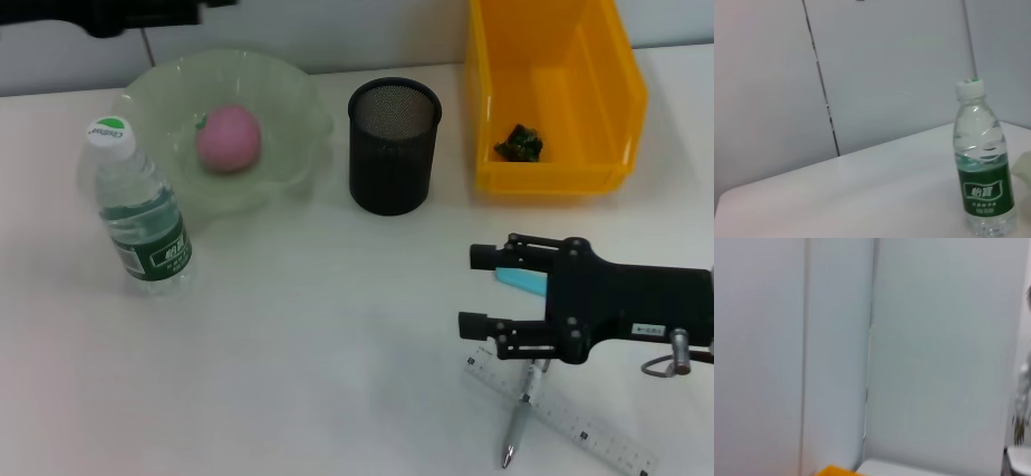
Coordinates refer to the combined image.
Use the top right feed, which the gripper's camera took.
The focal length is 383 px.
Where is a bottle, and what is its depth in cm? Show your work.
Location: (985, 175)
Endpoints: (956, 160), (1007, 152)
Apparent size = √((1007 - 956)² + (160 - 152)²) = 52 px
Actual size ≈ 5.9 cm
Distance from the camera = focal length × actual size / apparent size = 383 × 5.9 / 52 = 43.5 cm
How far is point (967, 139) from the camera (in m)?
0.432
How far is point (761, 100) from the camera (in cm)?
79.3
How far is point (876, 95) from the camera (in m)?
0.878
